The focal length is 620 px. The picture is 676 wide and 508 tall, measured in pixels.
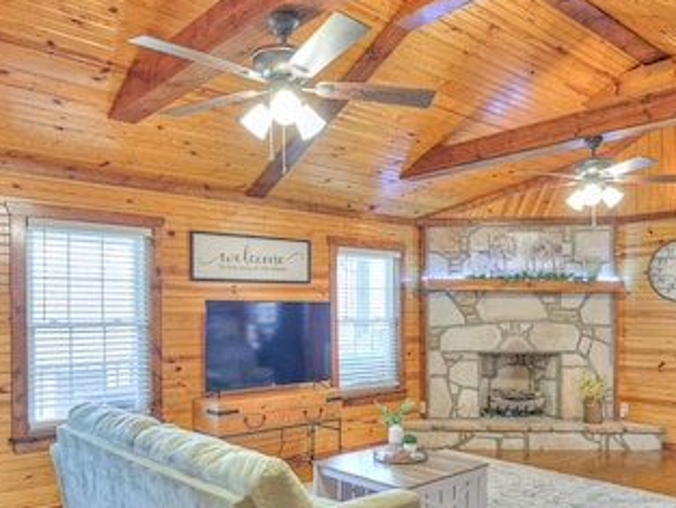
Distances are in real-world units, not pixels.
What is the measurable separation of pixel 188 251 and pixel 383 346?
7.94 ft

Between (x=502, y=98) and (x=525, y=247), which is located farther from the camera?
(x=525, y=247)

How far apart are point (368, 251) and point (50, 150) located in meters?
3.19

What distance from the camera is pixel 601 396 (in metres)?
6.46

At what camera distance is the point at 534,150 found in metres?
4.89

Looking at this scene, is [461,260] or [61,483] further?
[461,260]

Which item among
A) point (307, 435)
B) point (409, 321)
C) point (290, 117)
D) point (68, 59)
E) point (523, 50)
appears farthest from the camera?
point (409, 321)

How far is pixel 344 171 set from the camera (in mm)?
5661

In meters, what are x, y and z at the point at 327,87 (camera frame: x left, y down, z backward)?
(0.05, -0.76, -3.00)

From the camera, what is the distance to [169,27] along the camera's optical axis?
3.66 metres

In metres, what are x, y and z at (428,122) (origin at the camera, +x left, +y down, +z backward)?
(-0.76, -1.07, -5.28)

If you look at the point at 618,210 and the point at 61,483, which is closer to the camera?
the point at 61,483

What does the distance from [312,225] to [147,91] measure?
2.59m

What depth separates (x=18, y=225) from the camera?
4384 mm

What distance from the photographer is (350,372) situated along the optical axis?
20.7 feet

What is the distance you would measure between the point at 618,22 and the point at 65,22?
353 cm

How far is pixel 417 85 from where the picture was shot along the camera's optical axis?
4.77m

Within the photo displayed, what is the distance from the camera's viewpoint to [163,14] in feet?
11.7

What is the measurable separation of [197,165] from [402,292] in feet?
8.93

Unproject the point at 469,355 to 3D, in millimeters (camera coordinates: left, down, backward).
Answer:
(-1458, 1136, -6780)

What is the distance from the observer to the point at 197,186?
530 cm

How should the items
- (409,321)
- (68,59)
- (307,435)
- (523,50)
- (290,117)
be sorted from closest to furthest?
(290,117), (68,59), (523,50), (307,435), (409,321)

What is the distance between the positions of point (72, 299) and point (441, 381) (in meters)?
3.92
